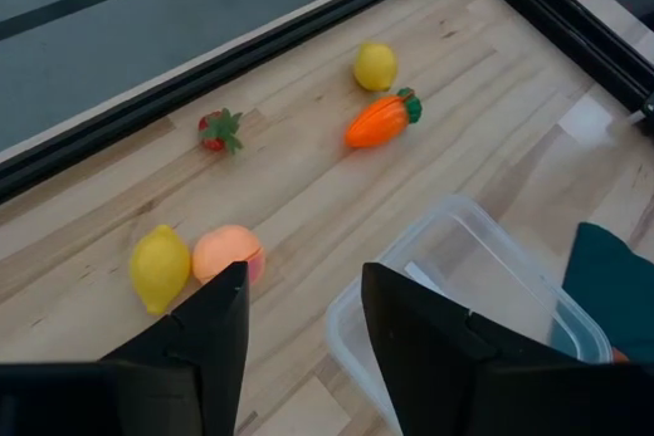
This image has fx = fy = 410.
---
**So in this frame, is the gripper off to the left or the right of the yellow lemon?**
right

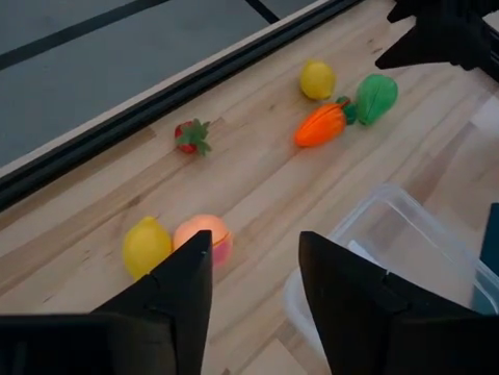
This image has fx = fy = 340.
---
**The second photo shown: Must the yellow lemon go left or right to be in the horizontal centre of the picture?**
right

